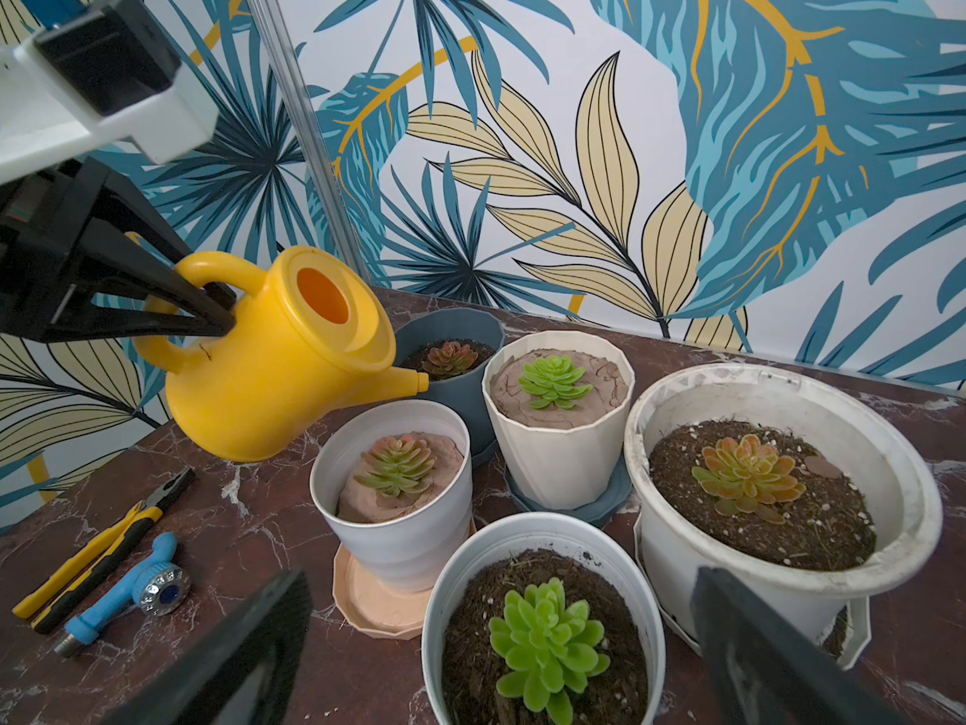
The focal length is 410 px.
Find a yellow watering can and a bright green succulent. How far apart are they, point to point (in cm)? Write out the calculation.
Yellow watering can: pixel (300, 360), depth: about 24.2 cm
Bright green succulent: pixel (546, 638), depth: about 21.5 cm
Gap in the image plane: about 19.7 cm
Depth gap = 24.2 - 21.5 = 2.7 cm
Straight-line distance = sqrt(gap in the image plane^2 + depth gap^2) = sqrt(19.7^2 + 2.7^2) = 19.9 cm
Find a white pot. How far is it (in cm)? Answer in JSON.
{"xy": [401, 550], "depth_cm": 30.7}
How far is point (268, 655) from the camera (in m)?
0.081
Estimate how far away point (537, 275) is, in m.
0.697
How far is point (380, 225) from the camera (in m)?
0.828
